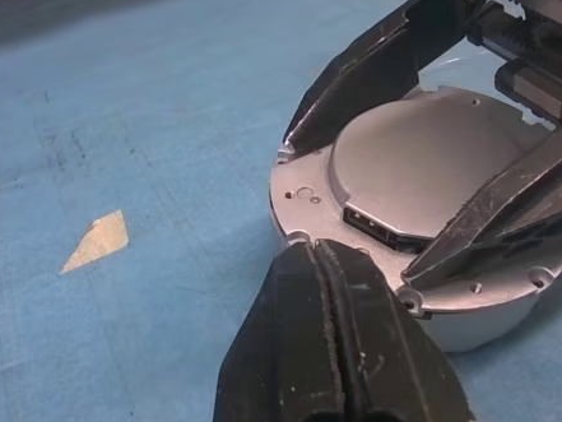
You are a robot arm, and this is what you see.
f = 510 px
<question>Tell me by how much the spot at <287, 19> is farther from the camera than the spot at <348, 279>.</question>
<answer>28.4 cm</answer>
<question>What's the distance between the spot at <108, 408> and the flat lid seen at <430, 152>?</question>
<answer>12.5 cm</answer>
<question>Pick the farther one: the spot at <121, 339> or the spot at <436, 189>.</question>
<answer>the spot at <121, 339></answer>
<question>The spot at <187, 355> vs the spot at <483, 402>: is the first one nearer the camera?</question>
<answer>no</answer>
